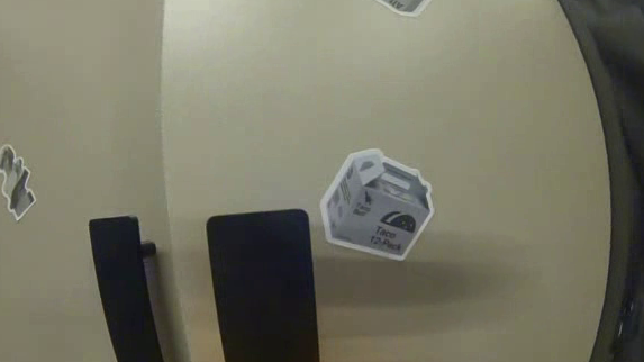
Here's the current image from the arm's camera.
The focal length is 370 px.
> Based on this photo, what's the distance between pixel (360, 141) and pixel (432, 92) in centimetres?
It comes to 4.2cm.
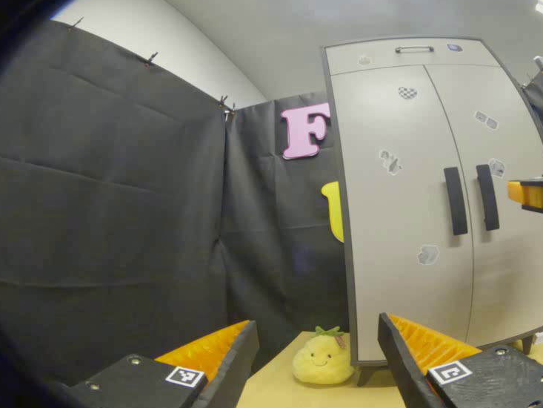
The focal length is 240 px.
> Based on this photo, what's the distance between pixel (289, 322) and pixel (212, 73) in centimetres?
It comes to 245.7cm.
